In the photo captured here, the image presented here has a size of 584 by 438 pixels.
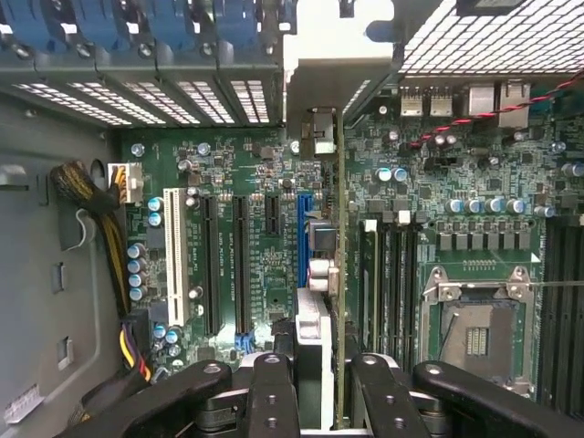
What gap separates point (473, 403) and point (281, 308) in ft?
0.521

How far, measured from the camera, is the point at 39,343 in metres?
0.161

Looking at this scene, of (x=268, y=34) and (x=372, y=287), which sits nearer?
(x=268, y=34)

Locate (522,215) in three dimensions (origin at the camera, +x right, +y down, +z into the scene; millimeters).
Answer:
(153, -5, 235)

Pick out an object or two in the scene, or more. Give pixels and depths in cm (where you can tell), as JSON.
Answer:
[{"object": "black memory connectors", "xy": [392, 275], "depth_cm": 23.4}, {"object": "gpu", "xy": [339, 275]}, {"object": "cpu socket", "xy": [474, 319], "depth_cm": 23.8}, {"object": "green motherboard", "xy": [247, 174], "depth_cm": 23.0}]

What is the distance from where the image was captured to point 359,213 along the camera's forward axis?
233 mm

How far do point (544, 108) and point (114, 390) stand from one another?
298mm

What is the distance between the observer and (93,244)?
207 mm

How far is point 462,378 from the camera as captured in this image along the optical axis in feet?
0.318

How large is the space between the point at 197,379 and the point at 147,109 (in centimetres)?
13.6

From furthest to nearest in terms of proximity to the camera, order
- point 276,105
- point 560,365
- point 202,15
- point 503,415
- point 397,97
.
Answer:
point 560,365 → point 397,97 → point 276,105 → point 202,15 → point 503,415

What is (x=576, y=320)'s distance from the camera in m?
0.238

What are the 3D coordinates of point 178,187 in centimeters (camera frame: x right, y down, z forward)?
(-7.2, -2.3, 23.0)

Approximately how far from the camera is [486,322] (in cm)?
23.8

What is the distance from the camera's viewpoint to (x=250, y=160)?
0.230 metres

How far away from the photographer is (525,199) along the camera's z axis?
234 mm

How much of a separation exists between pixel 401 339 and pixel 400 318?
0.60 inches

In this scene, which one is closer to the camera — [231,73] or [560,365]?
[231,73]
